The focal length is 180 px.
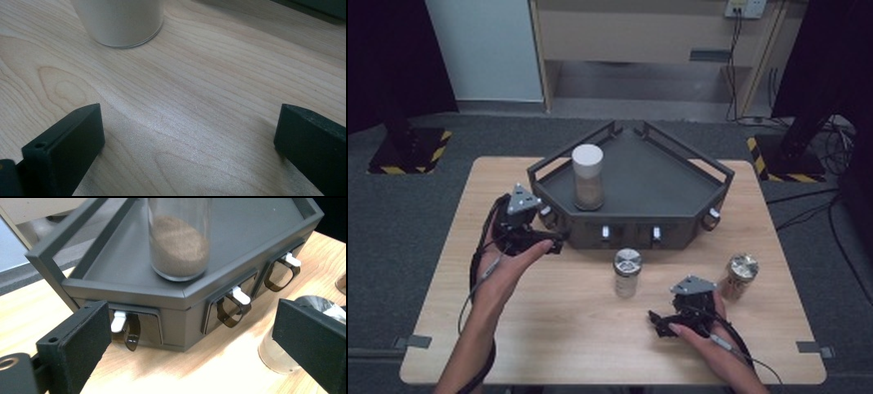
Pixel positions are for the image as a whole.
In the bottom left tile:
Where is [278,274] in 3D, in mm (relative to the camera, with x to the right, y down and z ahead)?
(156, -33, 262)

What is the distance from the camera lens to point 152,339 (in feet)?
0.72

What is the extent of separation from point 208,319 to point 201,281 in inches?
2.28

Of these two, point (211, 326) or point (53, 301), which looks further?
point (53, 301)

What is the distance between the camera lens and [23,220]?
1034 mm

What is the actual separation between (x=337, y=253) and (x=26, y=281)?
1573 millimetres

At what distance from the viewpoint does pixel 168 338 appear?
218mm

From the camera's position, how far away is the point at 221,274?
6.90 inches

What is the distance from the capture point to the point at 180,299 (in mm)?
157

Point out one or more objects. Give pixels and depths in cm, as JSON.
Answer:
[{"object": "tray", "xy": [233, 239], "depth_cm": 23.6}, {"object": "silver-lidded jar", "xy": [274, 354], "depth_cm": 20.9}]

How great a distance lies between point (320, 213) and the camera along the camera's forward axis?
0.25 metres

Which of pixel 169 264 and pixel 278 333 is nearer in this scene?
pixel 278 333

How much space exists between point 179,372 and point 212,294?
11.4cm

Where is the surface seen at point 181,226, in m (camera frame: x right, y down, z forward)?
(0.007, -0.059, 0.150)

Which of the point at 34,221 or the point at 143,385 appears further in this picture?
the point at 34,221

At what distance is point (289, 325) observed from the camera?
8.6 cm

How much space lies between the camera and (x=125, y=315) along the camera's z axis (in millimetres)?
176

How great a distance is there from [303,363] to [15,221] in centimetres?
142.4
